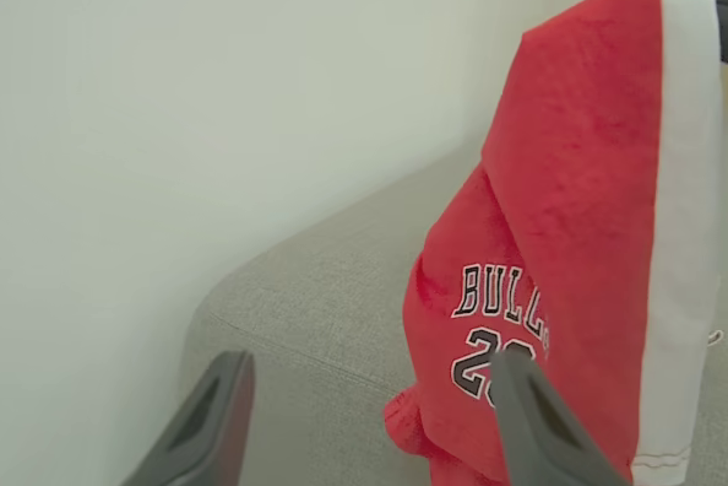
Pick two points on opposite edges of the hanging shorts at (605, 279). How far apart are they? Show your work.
Physical span ≈ 12.5 cm
Opposite edges: (421, 249), (715, 298)
Span in pixels = √((715 − 421)² + (298 − 249)²) = 298 px
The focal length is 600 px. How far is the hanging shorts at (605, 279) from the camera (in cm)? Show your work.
Distance from the camera = focal length × physical span ÷ span in pixels = 600 × 12.5 ÷ 298 = 25.2 cm
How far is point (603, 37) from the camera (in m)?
0.220
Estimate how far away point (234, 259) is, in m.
0.722
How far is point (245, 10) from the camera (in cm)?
61.5
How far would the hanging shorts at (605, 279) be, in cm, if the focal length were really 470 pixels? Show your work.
Distance from the camera = focal length × physical span ÷ span in pixels = 470 × 12.5 ÷ 298 = 19.7 cm
